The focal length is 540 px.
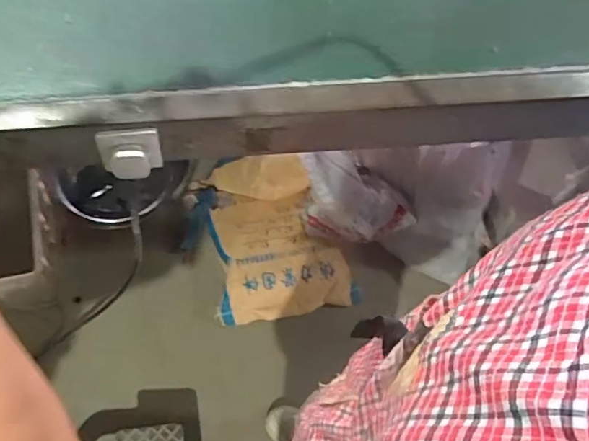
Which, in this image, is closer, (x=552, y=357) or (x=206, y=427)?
(x=552, y=357)

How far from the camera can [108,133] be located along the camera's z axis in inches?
28.47

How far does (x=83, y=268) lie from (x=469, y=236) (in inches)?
40.64

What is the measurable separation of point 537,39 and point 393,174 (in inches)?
23.93

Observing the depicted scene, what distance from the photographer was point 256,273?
1.420 meters

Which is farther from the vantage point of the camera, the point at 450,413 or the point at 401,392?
the point at 401,392

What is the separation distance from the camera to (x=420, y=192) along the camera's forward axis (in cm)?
147.1

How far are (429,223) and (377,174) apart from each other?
193 millimetres

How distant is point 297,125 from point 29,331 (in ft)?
3.346

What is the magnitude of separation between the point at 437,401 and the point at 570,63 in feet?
2.511

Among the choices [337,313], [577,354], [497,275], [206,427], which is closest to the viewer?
[577,354]

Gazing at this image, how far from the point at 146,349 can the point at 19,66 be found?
2.747ft

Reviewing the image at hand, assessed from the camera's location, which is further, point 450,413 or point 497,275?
point 497,275

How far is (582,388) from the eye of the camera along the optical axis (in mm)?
194

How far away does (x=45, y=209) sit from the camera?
136.9cm

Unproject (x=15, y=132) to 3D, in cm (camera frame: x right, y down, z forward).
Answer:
(-38.4, -12.3, 69.8)

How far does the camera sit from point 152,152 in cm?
75.7

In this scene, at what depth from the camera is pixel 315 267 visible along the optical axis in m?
1.465

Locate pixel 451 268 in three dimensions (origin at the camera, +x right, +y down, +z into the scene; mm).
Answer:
(417, 132, 1546)

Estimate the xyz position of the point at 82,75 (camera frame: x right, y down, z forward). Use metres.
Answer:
(-0.314, -0.217, 0.767)

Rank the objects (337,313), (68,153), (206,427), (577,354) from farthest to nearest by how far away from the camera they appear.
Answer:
(337,313), (206,427), (68,153), (577,354)

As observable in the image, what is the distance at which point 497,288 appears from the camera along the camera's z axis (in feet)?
0.938

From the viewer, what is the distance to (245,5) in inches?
33.76
